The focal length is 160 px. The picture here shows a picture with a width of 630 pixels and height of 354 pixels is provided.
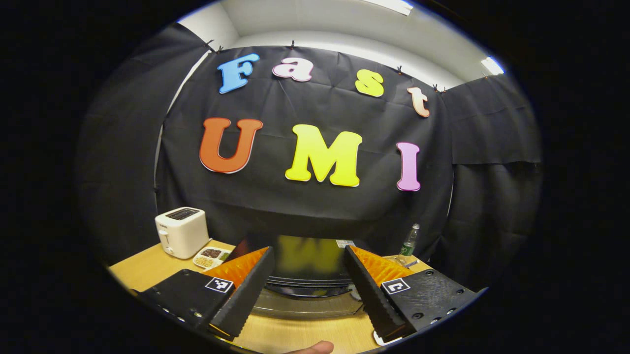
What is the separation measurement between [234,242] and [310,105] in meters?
0.855

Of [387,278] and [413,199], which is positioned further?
[413,199]

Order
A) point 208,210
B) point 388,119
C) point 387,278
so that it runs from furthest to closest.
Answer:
point 388,119 → point 208,210 → point 387,278

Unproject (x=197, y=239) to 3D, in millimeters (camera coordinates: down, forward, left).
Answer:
(246, 423, 423)

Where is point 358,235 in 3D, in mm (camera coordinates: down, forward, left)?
(301, 693, -219)

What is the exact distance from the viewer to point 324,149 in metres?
0.720

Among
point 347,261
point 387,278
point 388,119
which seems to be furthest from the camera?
point 388,119

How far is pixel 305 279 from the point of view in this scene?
0.205 metres

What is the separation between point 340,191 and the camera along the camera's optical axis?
711mm

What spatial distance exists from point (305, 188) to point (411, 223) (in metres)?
0.629

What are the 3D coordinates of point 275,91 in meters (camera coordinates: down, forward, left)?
(-0.520, 0.672, 0.189)

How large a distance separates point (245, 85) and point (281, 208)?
2.473 feet

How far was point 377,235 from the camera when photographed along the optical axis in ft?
2.302

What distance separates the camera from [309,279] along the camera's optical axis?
0.670 feet

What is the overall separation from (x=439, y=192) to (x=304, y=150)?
2.783ft

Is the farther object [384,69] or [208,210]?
[384,69]

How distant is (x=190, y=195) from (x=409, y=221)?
1154 millimetres

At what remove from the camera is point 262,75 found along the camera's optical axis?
0.648 metres

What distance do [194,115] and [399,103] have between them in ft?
3.869

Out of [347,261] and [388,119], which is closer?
[347,261]

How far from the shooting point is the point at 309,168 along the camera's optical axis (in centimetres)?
70.9

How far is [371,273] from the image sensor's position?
0.086 metres

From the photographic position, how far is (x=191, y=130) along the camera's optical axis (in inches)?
23.22
